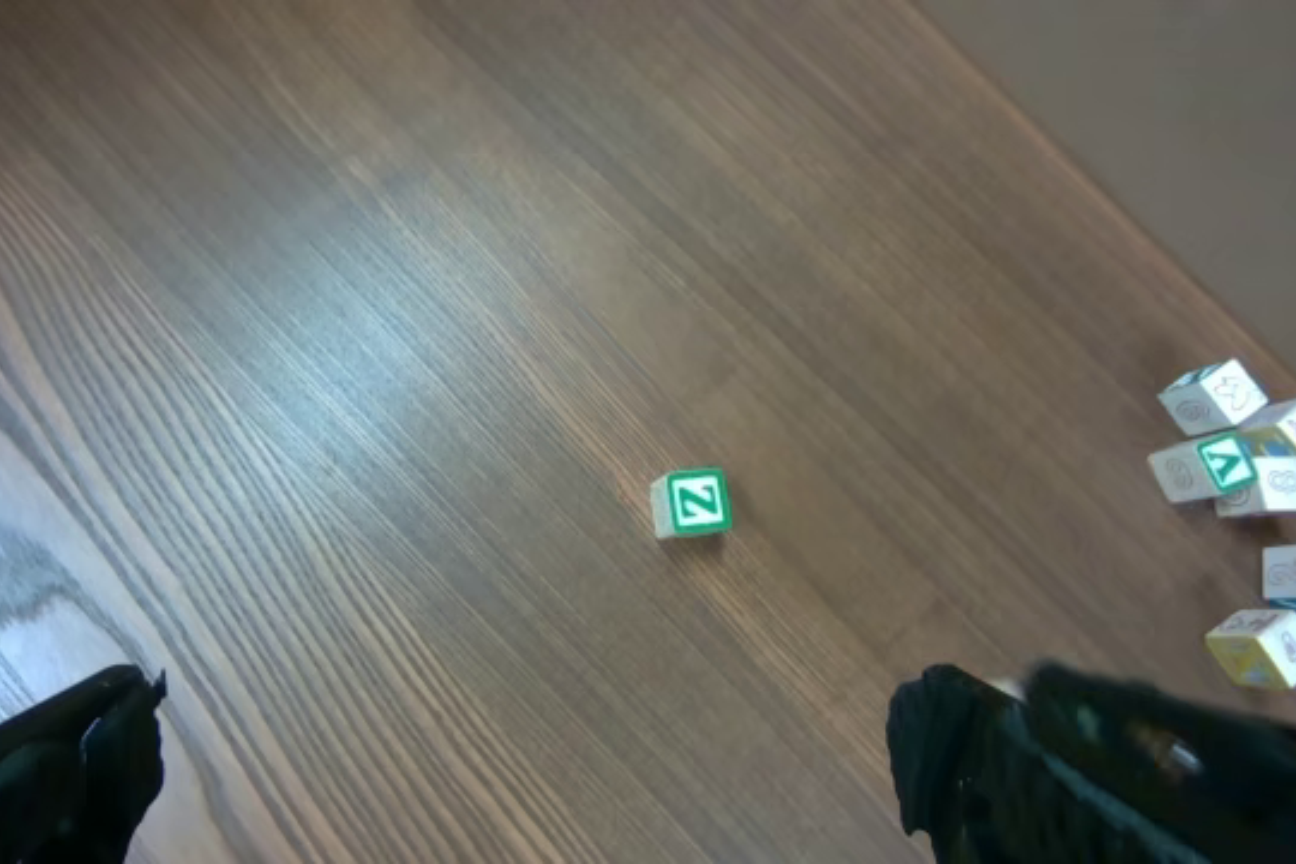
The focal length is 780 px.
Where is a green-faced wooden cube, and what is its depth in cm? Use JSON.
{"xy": [692, 505], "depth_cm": 38.2}
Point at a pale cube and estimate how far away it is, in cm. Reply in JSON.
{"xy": [1215, 397], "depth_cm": 43.7}
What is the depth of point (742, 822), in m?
0.377
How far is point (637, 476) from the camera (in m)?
0.414
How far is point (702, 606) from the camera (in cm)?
40.1
